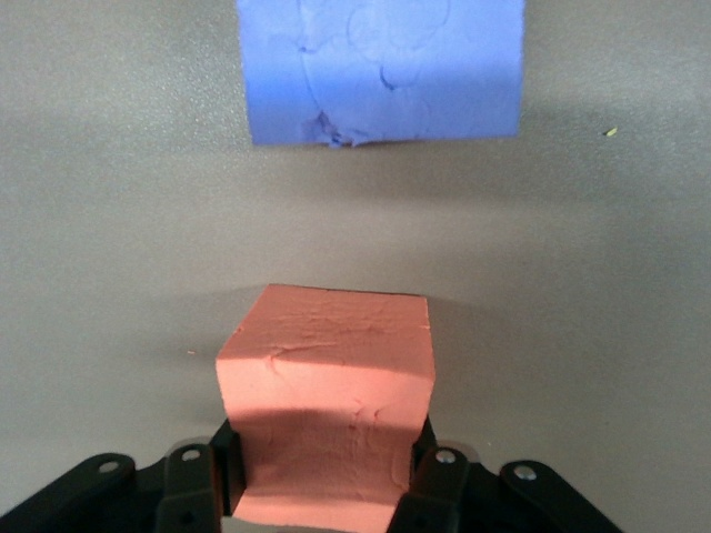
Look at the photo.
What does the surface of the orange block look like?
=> It is matte with wrinkles and creases.
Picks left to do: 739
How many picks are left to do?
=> 739 picks
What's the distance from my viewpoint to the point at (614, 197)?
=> 157 millimeters
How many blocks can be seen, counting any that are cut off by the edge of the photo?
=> There are two blocks.
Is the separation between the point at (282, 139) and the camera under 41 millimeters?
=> no
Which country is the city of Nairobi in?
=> Kenya
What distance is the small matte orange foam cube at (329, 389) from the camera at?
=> 122 millimeters
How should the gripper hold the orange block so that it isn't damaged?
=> Gently, by its opposite sides
